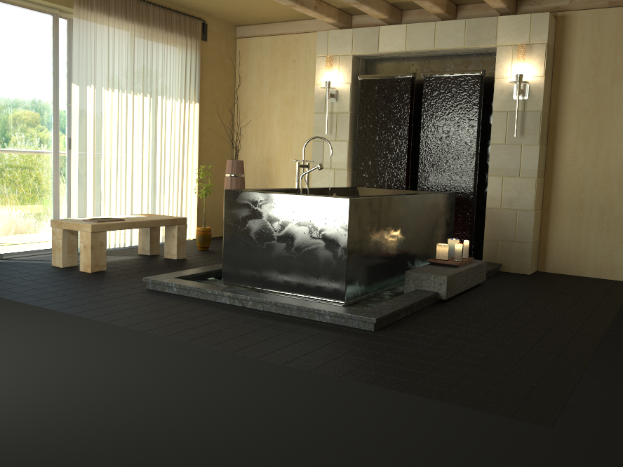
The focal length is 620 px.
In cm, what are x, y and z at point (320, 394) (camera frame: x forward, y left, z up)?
(262, -4, -68)

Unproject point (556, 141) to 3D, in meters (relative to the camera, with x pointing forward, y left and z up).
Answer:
(5.94, -2.37, 0.88)

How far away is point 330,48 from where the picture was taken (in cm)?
680

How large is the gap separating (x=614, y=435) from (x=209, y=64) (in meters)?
6.35

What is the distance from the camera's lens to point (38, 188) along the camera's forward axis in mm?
5929

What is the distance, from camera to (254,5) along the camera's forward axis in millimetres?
6805

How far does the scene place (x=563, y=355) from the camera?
330 centimetres

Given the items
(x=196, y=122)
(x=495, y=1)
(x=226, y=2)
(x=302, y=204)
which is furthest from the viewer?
(x=196, y=122)

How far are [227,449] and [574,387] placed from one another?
5.38 feet

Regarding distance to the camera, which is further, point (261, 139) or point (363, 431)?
point (261, 139)

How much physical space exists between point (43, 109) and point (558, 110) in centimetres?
488

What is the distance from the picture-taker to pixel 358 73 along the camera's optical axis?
6814mm

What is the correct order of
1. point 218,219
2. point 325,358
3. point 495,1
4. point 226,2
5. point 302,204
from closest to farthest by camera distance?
point 325,358
point 302,204
point 495,1
point 226,2
point 218,219

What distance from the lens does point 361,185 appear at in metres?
6.74

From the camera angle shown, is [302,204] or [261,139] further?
[261,139]

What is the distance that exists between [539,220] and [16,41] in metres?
5.13

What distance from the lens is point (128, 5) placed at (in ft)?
20.8

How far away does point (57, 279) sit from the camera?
15.9ft

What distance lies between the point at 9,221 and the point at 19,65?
1403 millimetres

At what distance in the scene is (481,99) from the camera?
19.8ft

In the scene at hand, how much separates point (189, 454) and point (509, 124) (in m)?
4.76

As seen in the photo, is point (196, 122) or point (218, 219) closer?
point (196, 122)

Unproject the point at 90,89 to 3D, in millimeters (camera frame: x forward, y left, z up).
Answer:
(6052, 2133, 1391)
